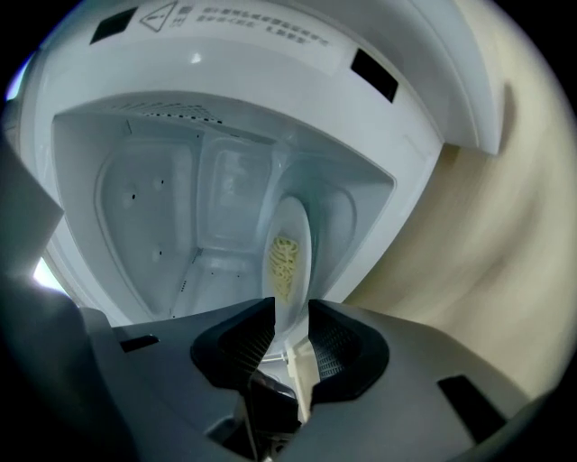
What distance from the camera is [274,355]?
188mm

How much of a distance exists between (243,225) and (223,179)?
12.6 centimetres

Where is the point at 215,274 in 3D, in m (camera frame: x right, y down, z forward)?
(-0.182, 0.106, 0.306)

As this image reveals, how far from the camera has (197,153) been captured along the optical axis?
0.218 meters

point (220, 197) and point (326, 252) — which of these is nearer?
point (326, 252)

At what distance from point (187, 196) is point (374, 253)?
329 millimetres

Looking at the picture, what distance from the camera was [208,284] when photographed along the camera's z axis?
275 millimetres

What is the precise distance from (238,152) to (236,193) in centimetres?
9.2

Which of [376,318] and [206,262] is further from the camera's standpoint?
[206,262]

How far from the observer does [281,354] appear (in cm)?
19.1

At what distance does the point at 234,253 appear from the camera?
369 millimetres

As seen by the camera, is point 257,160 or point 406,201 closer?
point 406,201

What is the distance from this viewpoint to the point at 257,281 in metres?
0.320

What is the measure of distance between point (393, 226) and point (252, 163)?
27.8cm

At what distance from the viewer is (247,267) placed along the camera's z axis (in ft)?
1.166

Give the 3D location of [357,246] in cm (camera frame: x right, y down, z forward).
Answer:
(4.3, 1.0, 8.2)

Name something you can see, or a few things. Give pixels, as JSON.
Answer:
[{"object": "plate", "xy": [288, 217]}]

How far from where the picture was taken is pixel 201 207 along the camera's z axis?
286 millimetres
